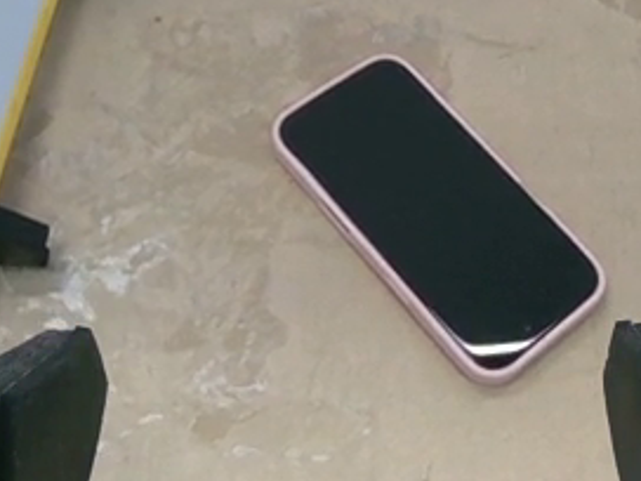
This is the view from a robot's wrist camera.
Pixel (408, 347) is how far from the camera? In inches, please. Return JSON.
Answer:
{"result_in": 16.4}
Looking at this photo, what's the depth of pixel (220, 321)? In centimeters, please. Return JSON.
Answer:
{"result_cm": 41.8}
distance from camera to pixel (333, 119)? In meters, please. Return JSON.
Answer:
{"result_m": 0.446}
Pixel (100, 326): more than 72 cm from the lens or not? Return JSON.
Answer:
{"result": false}
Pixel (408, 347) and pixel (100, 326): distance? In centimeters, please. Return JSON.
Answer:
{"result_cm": 12.4}
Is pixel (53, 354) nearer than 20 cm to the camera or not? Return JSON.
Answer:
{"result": true}
